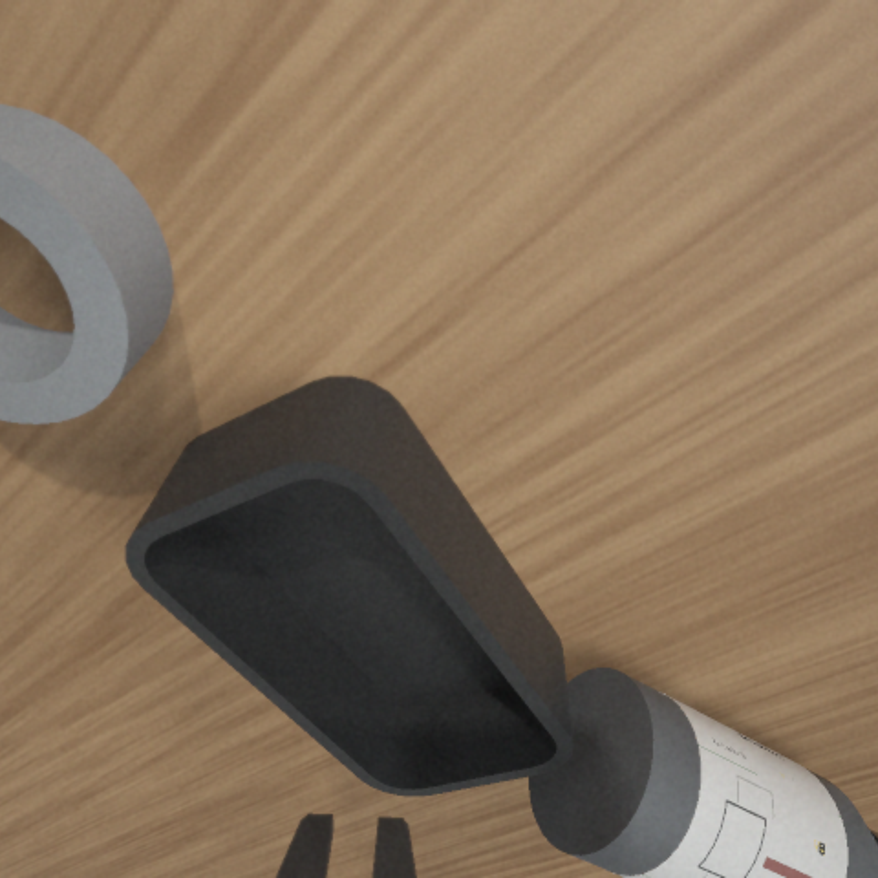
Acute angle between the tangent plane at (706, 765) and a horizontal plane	77°
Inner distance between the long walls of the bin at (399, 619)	50 mm
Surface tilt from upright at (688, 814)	44°
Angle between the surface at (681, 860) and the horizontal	19°
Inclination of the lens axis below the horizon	54°
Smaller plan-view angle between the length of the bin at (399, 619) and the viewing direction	33°
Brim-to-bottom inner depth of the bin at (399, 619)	24 mm
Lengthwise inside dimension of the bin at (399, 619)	99 mm
